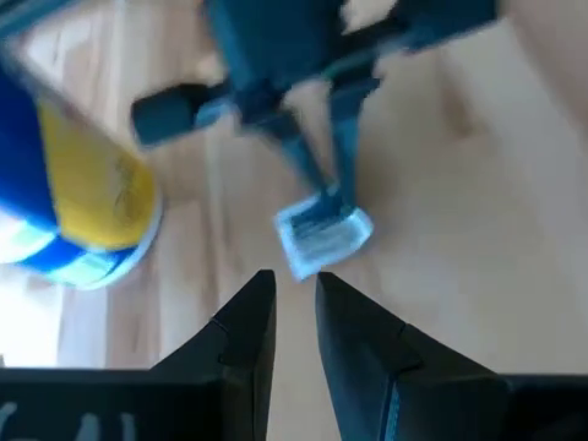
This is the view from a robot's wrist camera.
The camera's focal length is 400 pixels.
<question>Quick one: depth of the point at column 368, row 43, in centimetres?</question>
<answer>I'd say 16.5 centimetres.</answer>
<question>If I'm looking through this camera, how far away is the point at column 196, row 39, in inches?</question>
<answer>14.5 inches or so.</answer>
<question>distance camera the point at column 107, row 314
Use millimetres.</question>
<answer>275 millimetres or so.</answer>
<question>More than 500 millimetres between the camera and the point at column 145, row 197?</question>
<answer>Nope.</answer>
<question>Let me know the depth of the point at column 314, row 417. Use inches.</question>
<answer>8.2 inches from the camera.</answer>
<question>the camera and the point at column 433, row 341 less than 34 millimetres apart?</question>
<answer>Nope.</answer>
